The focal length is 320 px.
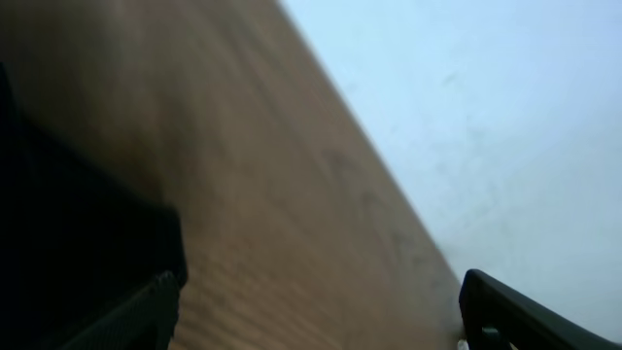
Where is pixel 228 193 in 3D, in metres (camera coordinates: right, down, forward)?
(-0.065, 0.014, 0.243)

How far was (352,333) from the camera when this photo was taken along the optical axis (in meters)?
0.35

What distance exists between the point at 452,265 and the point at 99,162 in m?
0.77

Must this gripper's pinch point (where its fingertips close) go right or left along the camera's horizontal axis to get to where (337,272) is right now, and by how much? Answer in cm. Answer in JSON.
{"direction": "right", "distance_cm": 2.8}

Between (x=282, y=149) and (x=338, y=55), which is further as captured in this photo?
(x=338, y=55)

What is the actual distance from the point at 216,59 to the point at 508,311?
257 millimetres

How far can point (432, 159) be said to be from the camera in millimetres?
493

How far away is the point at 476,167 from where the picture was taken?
19.04 inches

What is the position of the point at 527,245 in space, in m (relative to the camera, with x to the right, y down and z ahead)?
(0.424, 0.139, 0.621)

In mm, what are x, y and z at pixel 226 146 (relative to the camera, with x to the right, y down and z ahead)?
(-69, -23, 249)

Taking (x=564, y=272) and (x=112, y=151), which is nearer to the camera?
(x=112, y=151)

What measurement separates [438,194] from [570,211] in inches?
8.31

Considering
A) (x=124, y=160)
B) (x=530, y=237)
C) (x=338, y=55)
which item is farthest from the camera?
(x=530, y=237)

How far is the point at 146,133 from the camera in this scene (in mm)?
196

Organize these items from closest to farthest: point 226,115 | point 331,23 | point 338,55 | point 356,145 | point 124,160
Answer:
1. point 124,160
2. point 226,115
3. point 331,23
4. point 338,55
5. point 356,145

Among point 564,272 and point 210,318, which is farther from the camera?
point 564,272

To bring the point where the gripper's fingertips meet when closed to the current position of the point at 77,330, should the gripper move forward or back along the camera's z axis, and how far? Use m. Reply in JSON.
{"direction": "back", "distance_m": 0.035}

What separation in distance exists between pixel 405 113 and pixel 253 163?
252 mm

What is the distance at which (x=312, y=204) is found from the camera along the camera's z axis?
1.094ft

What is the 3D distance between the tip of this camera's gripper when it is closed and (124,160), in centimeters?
14.6

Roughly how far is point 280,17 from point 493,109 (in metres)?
0.28

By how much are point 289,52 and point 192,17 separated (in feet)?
0.41

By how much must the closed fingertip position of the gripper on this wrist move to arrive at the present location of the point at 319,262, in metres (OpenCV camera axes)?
(0.007, 0.056, 0.229)

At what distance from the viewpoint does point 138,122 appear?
19.4cm

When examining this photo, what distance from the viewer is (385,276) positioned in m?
0.45

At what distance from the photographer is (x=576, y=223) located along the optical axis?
0.54 m

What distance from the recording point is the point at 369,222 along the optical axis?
1.451 feet
